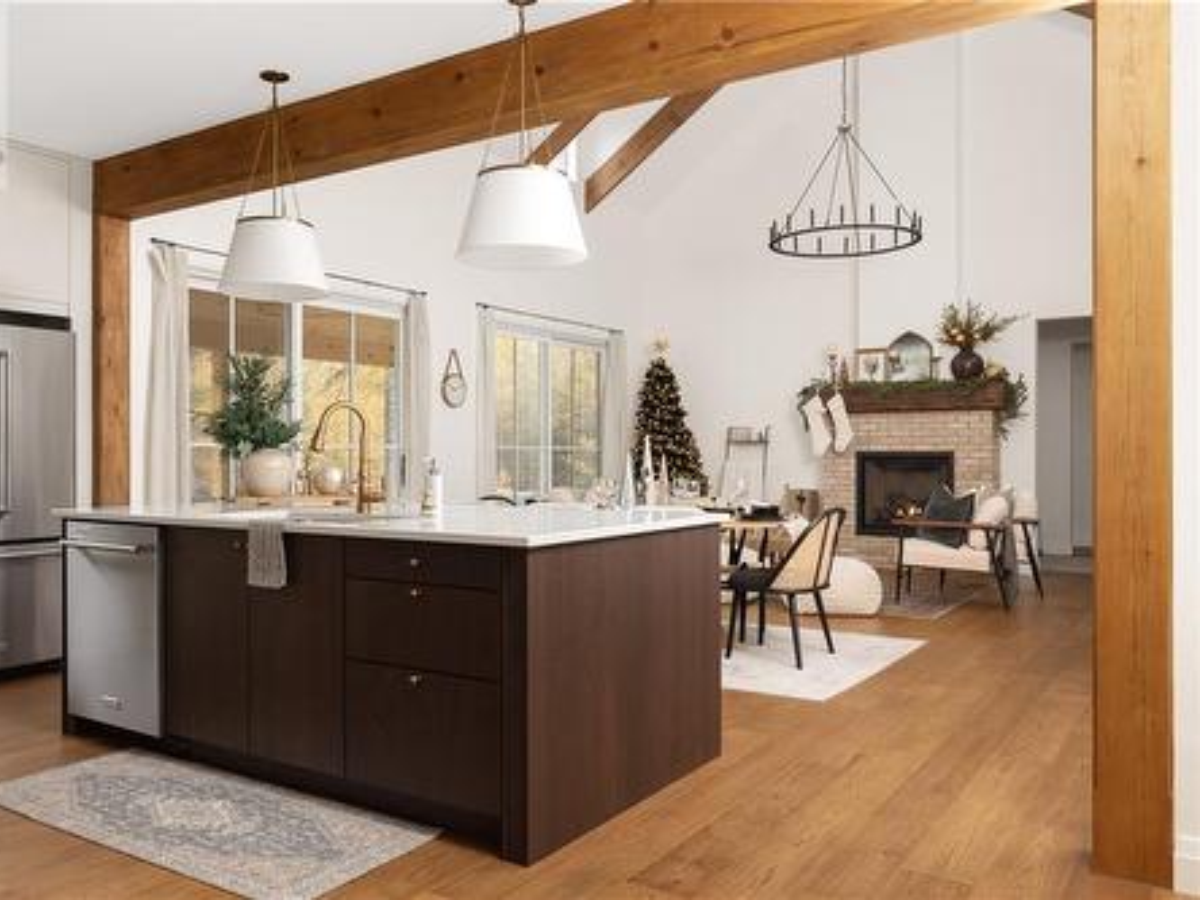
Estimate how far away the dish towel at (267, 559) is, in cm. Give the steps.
Endpoints: (267, 520), (267, 589)
Physical size ≈ 22.6 cm
Size in pixels = 589 - 520 = 69 px
Focal length ≈ 1030 px
Depth = focal length × physical size / size in pixels = 1030 × 22.6 / 69 = 337.4 cm
